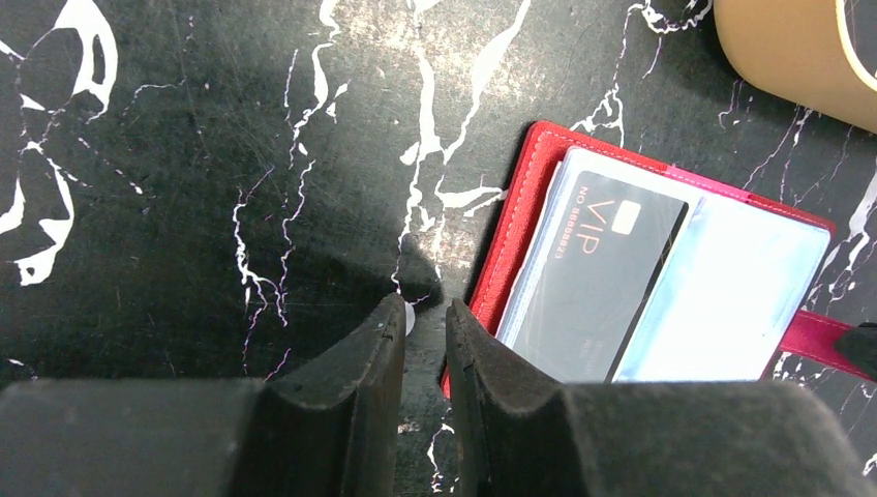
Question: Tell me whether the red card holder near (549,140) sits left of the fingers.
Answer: No.

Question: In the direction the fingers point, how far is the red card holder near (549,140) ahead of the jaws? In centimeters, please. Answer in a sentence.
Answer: Ignoring sideways offset, the red card holder near (549,140) is ahead of the fingertips along the approach axis by 3.8 cm.

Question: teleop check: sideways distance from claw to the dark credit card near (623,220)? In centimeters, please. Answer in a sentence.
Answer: Seen from the wrist camera, the dark credit card is offset from the fingertips by 6.9 cm to the right.

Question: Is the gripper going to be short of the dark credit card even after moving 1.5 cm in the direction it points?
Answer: Yes.

